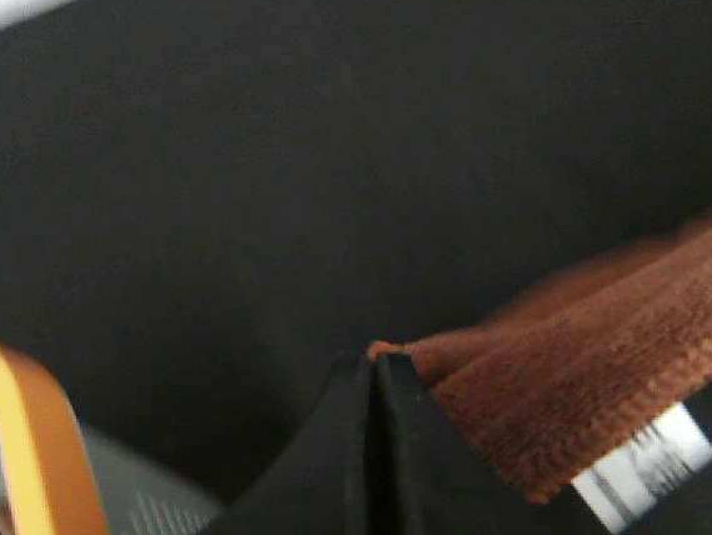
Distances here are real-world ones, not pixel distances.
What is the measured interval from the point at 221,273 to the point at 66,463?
275mm

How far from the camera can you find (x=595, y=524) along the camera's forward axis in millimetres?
301

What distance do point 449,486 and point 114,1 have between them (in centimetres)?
73.9

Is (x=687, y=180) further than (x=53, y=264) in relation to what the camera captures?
No

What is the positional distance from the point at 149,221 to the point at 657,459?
0.38m

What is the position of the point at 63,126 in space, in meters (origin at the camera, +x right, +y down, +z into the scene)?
(-0.272, -0.131, 0.578)

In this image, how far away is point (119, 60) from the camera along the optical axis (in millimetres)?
616

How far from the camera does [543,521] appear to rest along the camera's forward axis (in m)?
0.07

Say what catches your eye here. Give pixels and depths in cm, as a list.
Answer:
- small white tag (641,468): 30.8 cm

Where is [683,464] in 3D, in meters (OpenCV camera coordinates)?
(0.160, 0.095, 0.305)

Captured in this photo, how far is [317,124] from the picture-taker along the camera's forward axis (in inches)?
19.62

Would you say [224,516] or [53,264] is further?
[53,264]

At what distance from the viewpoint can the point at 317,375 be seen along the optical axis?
0.38 m

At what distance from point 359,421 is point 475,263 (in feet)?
1.02

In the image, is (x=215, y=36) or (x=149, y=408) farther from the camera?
(x=215, y=36)

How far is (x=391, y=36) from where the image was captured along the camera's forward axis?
53.6 centimetres

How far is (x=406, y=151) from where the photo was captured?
18.05 inches

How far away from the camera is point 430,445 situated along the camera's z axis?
85mm
